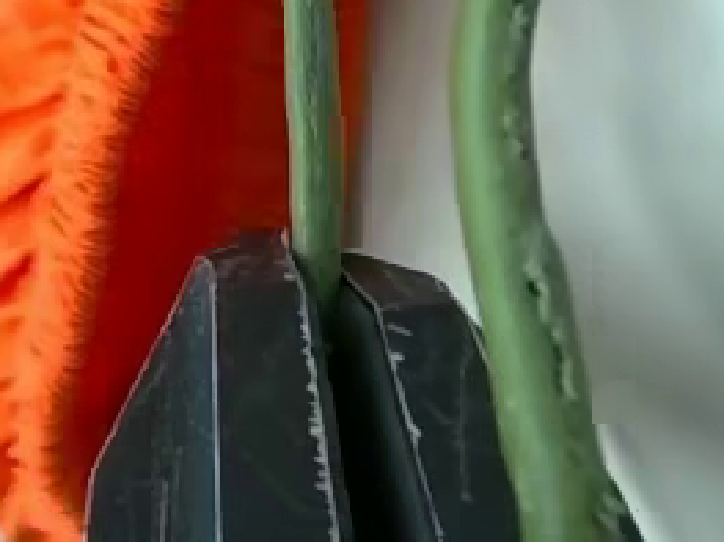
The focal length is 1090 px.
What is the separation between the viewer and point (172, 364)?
0.243 feet

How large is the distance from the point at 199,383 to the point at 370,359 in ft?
0.037

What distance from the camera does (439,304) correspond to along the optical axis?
7.5 centimetres

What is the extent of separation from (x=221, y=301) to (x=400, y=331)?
1.2 cm

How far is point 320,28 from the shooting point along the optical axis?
85 mm

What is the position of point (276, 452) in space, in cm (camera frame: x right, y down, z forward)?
(-0.5, 1.0, 6.3)

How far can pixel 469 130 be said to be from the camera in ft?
0.205

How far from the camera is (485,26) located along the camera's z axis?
62 mm

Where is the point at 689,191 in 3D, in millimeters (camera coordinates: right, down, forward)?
(38, -10, 134)

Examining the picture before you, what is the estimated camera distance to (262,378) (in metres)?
0.067

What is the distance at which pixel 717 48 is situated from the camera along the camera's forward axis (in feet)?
0.422

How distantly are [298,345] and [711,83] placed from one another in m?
0.079

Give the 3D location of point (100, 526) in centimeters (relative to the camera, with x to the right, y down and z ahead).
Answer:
(-1.6, 1.6, 6.7)

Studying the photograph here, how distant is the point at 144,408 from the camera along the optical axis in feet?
0.239

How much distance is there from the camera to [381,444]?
0.066m

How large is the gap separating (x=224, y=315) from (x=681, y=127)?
7.9 centimetres

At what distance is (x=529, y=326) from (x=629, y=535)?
0.49 inches
